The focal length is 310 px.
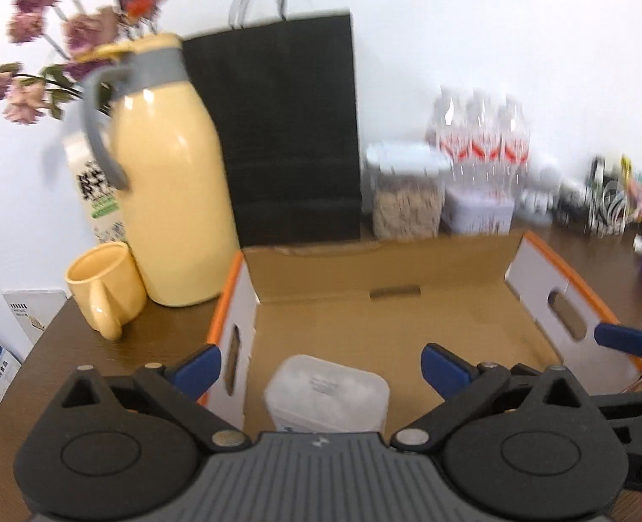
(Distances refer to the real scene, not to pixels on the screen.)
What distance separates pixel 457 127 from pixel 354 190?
223 mm

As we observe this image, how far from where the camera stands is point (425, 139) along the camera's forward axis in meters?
0.501

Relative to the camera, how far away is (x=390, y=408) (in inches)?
9.04

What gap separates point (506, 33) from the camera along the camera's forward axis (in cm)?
38.0

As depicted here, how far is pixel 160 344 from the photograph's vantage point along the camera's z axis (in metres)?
0.302

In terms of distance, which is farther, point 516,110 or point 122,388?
point 516,110

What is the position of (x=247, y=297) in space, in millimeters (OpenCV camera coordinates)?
(-74, 36, 307)

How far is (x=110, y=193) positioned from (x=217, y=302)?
239mm

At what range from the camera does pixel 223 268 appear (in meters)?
0.369

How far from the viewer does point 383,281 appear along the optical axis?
1.130 ft

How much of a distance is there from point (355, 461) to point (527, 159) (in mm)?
589

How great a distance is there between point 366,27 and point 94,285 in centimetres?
53.1

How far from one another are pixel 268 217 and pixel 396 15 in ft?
1.306

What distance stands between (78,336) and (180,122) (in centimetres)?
29.5

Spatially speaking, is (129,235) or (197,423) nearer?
(197,423)

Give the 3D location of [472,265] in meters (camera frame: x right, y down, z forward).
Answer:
(0.177, 0.004, 0.338)

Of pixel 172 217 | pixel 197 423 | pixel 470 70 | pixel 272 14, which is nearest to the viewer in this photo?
pixel 197 423

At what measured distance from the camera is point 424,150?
44.2 cm

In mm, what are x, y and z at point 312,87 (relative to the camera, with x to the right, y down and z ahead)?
(-11, -223, 362)

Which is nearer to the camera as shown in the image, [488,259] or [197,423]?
[197,423]

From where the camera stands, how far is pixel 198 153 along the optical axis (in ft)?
0.985

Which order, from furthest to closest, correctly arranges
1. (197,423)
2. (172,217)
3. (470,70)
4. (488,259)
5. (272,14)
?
(470,70) → (272,14) → (488,259) → (172,217) → (197,423)

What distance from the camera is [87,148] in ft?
1.097
